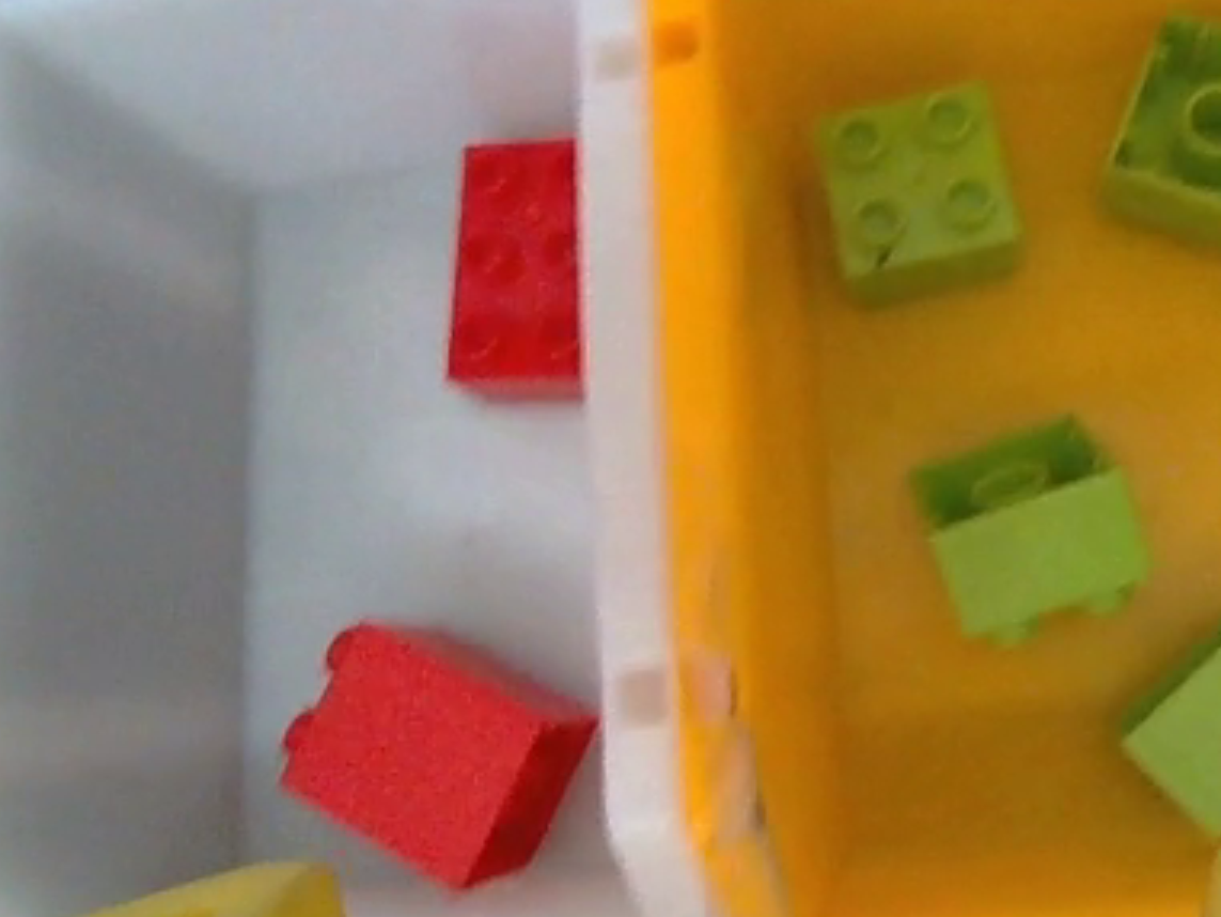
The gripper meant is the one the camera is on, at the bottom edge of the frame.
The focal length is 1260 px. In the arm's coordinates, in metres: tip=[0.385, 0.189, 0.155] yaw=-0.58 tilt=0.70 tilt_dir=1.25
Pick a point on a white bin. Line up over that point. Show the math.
White bin: at (613, 312)
Where the gripper would land: (934, 812)
Offset right in the image ≈ -0.032 m
Offset up in the image ≈ 0.070 m
Image right, in the arm's axes = (cos(yaw), sin(yaw)) = (cos(-0.58), sin(-0.58)) = (0.836, -0.548)
Image up, in the arm's axes = (-sin(yaw), cos(yaw)) = (0.548, 0.836)
Move = offset right × image right + offset up × image up = -0.032 × (0.836, -0.548) + 0.070 × (0.548, 0.836) = (0.012, 0.076) m
Goal = tip + move = (0.385, 0.189) + (0.012, 0.076) = (0.397, 0.265) m
Distance to move = √(0.012² + 0.076²) = 0.077 m
Lined up to begin with (within 0.02 m)? 0.077 ≥ 0.02, so no
